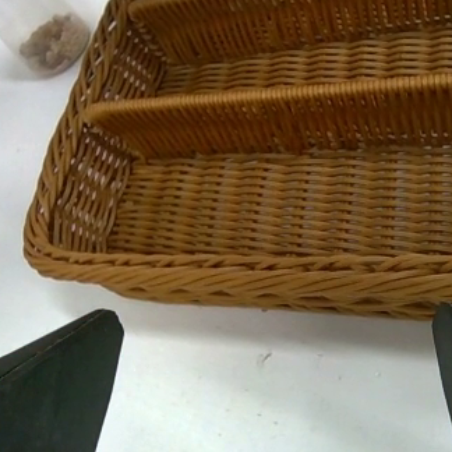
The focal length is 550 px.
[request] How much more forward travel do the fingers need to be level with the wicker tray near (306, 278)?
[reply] approximately 5.7 centimetres
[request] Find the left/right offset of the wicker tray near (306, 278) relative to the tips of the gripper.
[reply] 1.0 centimetres to the right
